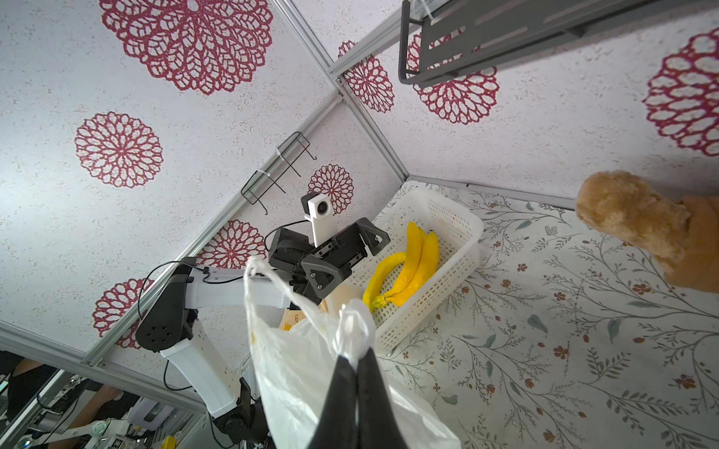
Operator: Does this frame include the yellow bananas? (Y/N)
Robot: Y
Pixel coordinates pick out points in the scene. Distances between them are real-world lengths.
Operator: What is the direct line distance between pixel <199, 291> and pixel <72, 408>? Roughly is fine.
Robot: Roughly 31 in in a straight line.
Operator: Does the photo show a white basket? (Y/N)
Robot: Y
